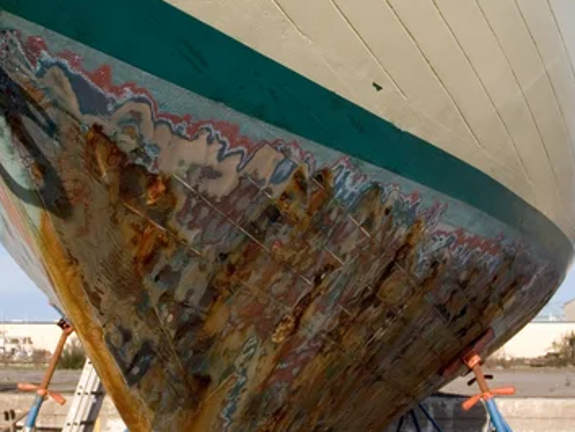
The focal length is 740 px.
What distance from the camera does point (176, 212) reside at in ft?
7.08

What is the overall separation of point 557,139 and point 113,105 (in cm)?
220

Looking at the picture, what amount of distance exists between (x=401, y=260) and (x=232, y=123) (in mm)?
1067

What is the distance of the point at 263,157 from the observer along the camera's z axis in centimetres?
220

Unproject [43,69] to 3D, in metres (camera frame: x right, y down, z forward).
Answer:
(-0.61, -0.36, 1.81)

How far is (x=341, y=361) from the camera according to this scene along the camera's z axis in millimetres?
3020

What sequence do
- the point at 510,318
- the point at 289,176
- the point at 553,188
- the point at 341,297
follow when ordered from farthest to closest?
the point at 510,318, the point at 553,188, the point at 341,297, the point at 289,176

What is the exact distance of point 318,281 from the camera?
2.62 m

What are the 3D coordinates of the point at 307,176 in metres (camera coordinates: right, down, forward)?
(0.06, -0.12, 2.34)

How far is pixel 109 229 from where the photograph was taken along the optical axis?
2126 millimetres

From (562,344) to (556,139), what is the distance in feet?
115

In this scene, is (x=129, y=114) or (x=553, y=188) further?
(x=553, y=188)

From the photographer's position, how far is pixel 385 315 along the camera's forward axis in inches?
120

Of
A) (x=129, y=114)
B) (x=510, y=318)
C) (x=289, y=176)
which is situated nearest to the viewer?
(x=129, y=114)

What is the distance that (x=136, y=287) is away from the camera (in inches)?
88.9

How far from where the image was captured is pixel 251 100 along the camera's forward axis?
2.11 m

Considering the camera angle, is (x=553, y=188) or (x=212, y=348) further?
(x=553, y=188)

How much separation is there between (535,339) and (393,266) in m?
37.9

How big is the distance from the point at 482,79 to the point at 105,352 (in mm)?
1578

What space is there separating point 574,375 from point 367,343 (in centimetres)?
2298

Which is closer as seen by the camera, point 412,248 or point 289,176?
point 289,176

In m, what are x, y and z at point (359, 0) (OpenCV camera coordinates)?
(0.20, -0.61, 2.14)

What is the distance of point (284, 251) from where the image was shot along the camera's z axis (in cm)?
244
